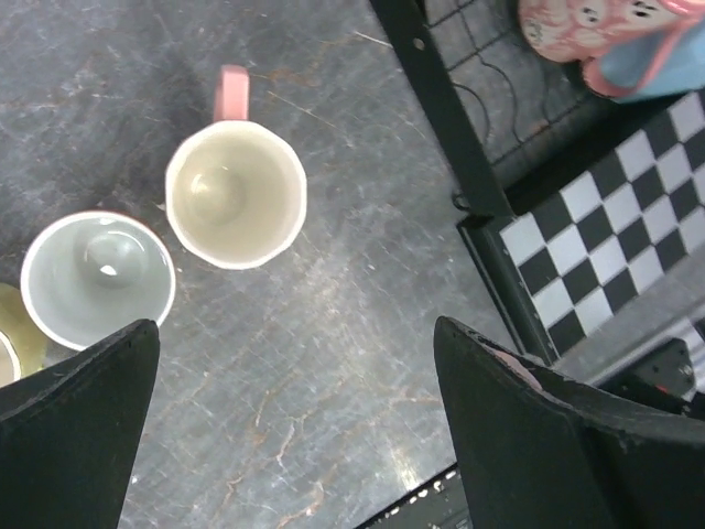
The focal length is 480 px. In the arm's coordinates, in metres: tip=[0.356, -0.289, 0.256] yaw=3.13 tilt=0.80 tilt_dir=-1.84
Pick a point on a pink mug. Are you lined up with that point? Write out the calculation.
Pink mug: at (573, 28)
Spot straight below the gripper: (237, 273)
Gap right in the picture: about 0.265 m
Gap up in the picture: about 0.175 m
Picture right, in the arm's axes = (cos(yaw), sin(yaw)) = (cos(3.13), sin(3.13)) = (-1.000, 0.012)
Picture up, in the arm's axes = (-sin(yaw), cos(yaw)) = (-0.012, -1.000)
Move = gap right * picture right + gap up * picture up = 0.265 * (-1.000, 0.012) + 0.175 * (-0.012, -1.000) = (-0.267, -0.172) m
Goal = tip + move = (0.356, -0.289) + (-0.267, -0.172) = (0.089, -0.461) m
Distance to move = sqrt((-0.267)^2 + (-0.172)^2) = 0.318 m
Lined up (within 0.02 m)? 0.318 >= 0.02, so no
